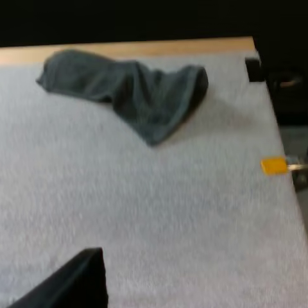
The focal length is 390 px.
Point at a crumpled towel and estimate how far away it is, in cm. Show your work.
Position in the image: (134, 86)
Endpoints: (43, 88), (195, 108)
Size in pixels = sqrt((195 - 43)^2 + (108 - 88)^2) = 153 px
Real size: about 24.7 cm
Distance from the camera = focal length * real size / size in pixels = 390 * 24.7 / 153 = 63.0 cm
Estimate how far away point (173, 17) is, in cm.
111.6
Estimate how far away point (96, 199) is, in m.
0.49
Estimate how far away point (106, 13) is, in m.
1.09
